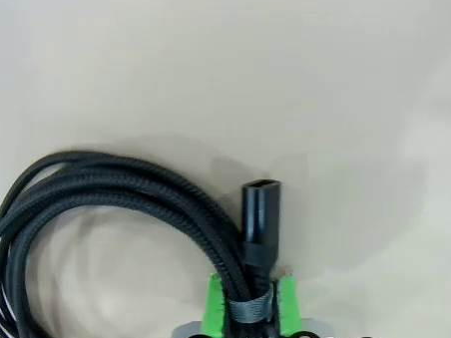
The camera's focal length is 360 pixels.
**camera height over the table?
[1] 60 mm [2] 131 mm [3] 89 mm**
2

